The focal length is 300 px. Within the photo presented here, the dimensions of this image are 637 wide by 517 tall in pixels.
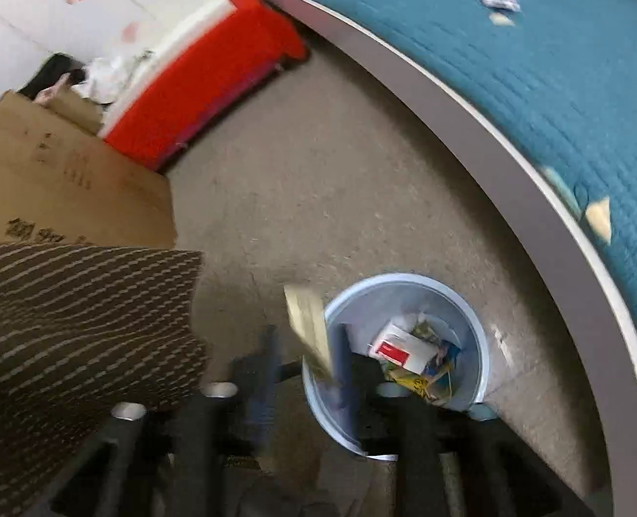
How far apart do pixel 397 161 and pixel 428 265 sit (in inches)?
10.80

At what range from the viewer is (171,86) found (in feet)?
2.655

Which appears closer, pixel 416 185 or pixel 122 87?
pixel 416 185

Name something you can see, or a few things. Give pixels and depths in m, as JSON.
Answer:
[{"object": "yellowish card", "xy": [309, 327], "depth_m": 0.117}, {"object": "pale-blue plastic bin", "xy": [479, 347], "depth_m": 0.307}]

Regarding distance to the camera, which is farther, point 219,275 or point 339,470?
point 219,275

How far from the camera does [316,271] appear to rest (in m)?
0.722

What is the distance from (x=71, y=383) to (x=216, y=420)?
0.176 m

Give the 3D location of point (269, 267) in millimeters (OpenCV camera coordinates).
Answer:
(-129, 23, 784)

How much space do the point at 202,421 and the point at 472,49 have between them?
0.367 m

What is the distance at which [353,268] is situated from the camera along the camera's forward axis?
2.242 feet

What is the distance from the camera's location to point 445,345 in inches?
20.20

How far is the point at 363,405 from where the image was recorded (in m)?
0.075

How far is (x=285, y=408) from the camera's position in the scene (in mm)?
664

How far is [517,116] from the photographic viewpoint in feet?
0.654

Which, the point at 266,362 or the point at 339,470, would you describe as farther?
the point at 339,470

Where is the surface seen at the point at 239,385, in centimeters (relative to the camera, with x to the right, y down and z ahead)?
(-2.2, 3.7, 7.8)

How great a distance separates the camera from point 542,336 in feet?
1.511

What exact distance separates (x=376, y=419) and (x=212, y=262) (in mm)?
880
